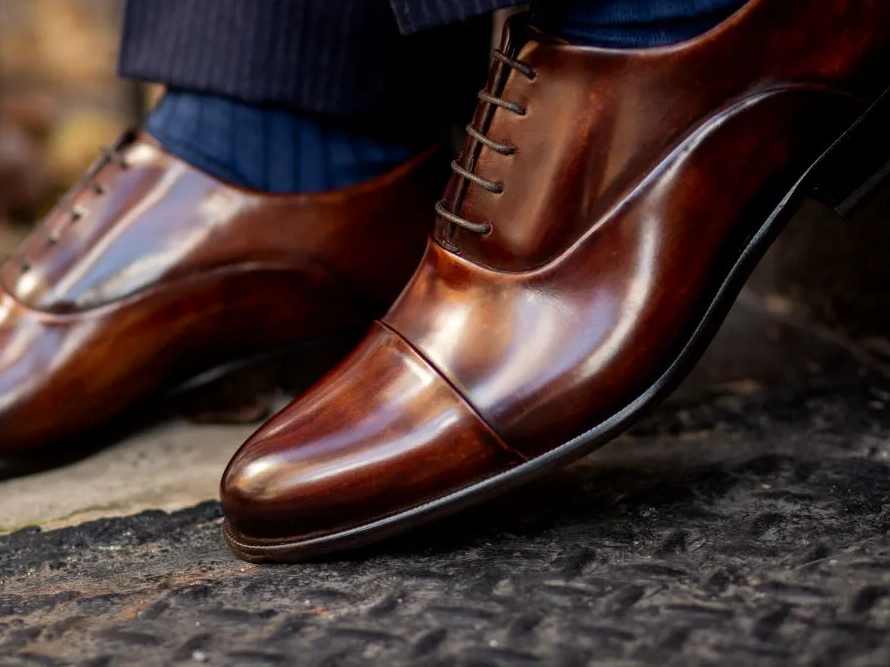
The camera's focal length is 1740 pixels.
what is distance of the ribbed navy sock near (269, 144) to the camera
67.5 centimetres
